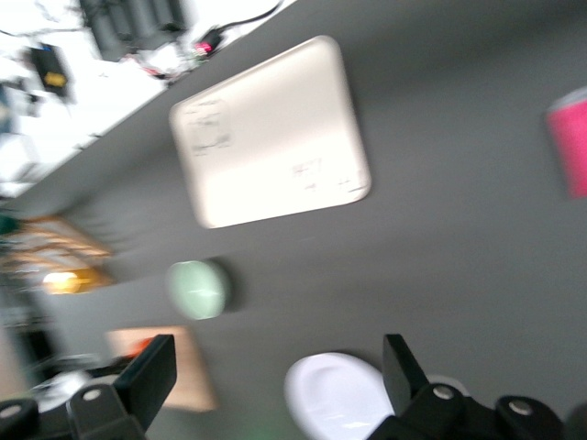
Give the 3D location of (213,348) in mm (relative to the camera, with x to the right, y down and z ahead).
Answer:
(-207, 317, 878)

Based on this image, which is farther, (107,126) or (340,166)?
(107,126)

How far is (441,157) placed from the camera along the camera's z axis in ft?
1.655

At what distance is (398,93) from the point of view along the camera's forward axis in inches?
20.23

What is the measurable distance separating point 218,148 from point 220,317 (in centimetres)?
39.3

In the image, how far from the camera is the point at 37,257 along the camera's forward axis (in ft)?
3.676

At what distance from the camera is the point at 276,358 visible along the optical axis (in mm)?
773

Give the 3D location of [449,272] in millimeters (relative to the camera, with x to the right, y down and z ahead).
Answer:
(233, 78, 537)

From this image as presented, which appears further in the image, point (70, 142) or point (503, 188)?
point (70, 142)

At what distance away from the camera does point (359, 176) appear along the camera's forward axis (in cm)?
57.1

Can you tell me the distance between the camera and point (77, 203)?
1.042 metres

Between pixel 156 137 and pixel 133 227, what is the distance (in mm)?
268

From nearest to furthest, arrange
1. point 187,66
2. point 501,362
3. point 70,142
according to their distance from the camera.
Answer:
point 501,362 < point 187,66 < point 70,142

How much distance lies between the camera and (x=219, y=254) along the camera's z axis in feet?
2.575

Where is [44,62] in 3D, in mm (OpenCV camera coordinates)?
(-661, -416, 923)

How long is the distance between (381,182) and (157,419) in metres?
1.050

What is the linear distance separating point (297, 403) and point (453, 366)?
0.328 metres

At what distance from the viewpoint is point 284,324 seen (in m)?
0.737

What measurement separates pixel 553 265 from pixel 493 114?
215 millimetres

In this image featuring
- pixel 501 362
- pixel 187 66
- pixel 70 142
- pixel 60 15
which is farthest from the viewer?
pixel 70 142

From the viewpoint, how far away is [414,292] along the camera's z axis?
22.64 inches

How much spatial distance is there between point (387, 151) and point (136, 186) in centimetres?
63.7

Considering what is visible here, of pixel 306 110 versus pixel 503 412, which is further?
pixel 306 110
